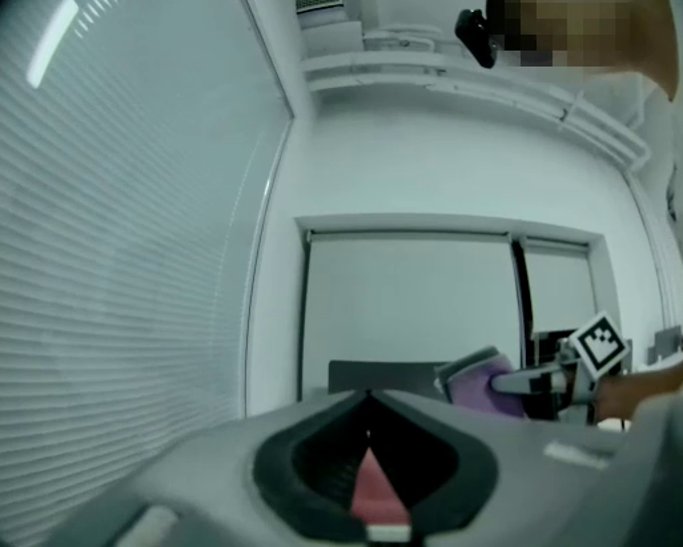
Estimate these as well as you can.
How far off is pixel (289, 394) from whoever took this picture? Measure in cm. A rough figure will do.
106 cm

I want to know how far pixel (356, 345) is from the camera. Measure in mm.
1109 mm

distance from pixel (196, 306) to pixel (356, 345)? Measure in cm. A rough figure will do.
83 cm

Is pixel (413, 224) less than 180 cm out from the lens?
yes

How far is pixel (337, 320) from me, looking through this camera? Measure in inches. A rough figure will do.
46 in

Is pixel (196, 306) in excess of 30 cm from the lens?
yes

